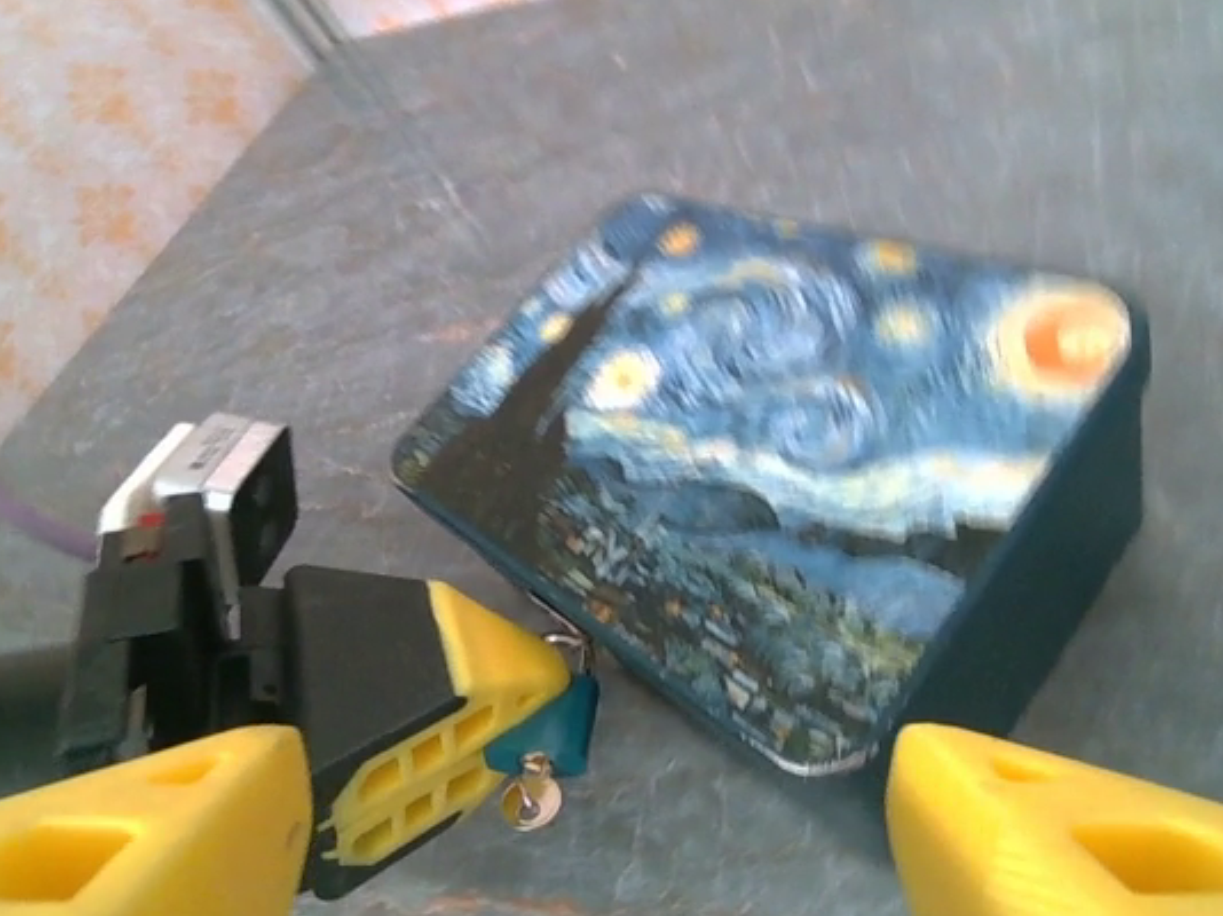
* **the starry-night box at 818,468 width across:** 129 mm
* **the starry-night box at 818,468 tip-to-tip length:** 184 mm
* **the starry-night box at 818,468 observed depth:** 206 mm
